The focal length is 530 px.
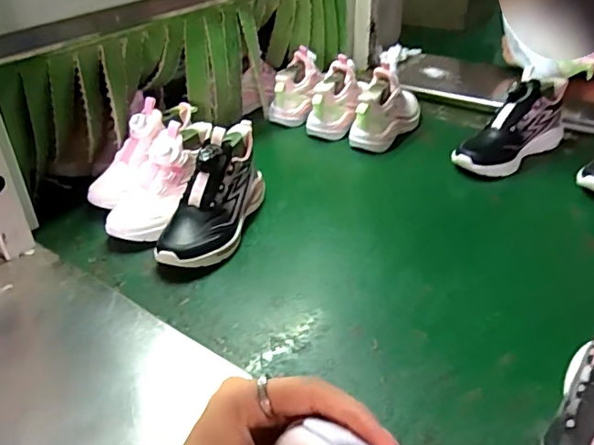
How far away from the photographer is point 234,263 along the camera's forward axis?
0.71 m

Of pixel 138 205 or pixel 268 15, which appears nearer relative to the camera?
pixel 138 205

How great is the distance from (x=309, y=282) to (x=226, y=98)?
1.412 ft

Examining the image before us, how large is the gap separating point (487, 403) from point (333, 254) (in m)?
0.27

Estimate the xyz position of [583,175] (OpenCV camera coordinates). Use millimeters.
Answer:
(427, -70, 821)

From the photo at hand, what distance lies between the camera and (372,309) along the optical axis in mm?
627

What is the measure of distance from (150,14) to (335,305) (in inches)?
19.26

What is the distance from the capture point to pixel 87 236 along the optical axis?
0.75 m

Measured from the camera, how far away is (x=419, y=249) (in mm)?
732

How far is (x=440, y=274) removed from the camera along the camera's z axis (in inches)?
26.80

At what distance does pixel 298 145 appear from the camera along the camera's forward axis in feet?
3.31

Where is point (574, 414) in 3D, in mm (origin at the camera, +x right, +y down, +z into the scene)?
(209, 145, 415)

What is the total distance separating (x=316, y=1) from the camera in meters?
1.05

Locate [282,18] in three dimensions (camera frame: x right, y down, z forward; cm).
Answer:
(-2.8, -38.9, 101.5)

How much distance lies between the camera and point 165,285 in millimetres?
664

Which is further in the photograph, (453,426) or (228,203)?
(228,203)

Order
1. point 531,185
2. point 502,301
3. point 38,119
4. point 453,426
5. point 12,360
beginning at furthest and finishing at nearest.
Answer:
point 531,185 > point 38,119 > point 502,301 > point 12,360 > point 453,426

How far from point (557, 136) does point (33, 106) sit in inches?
33.08

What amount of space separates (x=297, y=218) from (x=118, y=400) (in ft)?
1.28

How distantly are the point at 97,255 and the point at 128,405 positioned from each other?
0.28 meters

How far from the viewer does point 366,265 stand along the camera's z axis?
694 millimetres

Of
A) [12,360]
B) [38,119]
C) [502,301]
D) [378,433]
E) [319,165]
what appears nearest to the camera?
[378,433]

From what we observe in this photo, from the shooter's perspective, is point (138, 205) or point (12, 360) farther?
point (138, 205)
